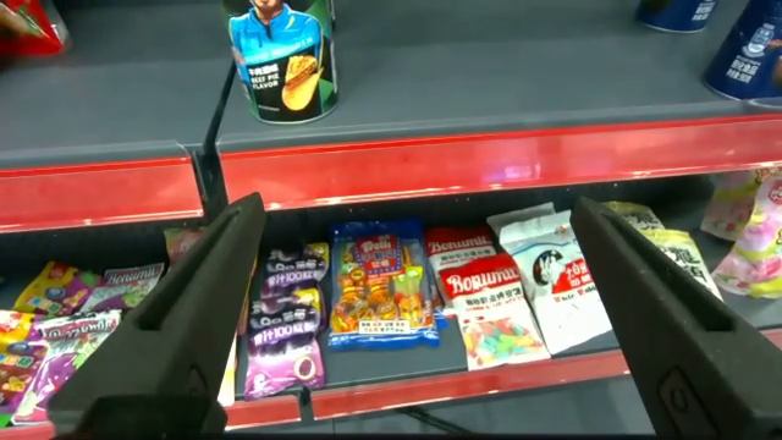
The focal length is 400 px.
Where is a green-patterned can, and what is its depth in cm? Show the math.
Location: (281, 29)
Endpoints: (237, 63), (332, 57)
Apparent size = √((332 − 237)² + (63 − 57)²) = 95 px
Physical size ≈ 5.7 cm
Distance from the camera = focal length × physical size ÷ apparent size = 400 × 5.7 ÷ 95 = 24.0 cm
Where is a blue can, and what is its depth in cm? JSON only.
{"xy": [679, 18], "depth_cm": 37.3}
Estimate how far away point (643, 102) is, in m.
0.291
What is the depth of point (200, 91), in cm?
29.7
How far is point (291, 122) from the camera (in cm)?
25.9
